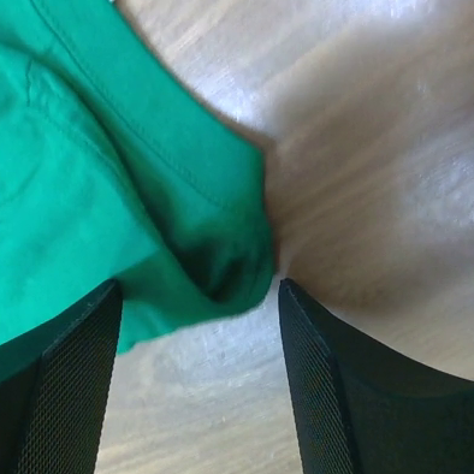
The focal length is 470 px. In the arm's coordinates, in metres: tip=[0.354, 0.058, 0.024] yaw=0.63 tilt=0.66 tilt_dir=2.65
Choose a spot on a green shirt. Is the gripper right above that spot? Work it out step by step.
Green shirt: at (22, 160)
Spot straight below the gripper: (202, 285)
Offset right in the picture ≈ -0.064 m
Offset up in the picture ≈ 0.040 m
Picture right, in the arm's axes = (cos(yaw), sin(yaw)) = (cos(0.63), sin(0.63)) = (0.808, 0.589)
Picture up, in the arm's axes = (-sin(yaw), cos(yaw)) = (-0.589, 0.808)
Move = offset right × picture right + offset up × picture up = -0.064 × (0.808, 0.589) + 0.040 × (-0.589, 0.808) = (-0.075, -0.005) m
Target = tip + move = (0.354, 0.058) + (-0.075, -0.005) = (0.279, 0.053) m
Length of the move = √((-0.075)² + (-0.005)²) = 0.075 m
Lined up (within 0.02 m)? 0.075 ≥ 0.02, so no
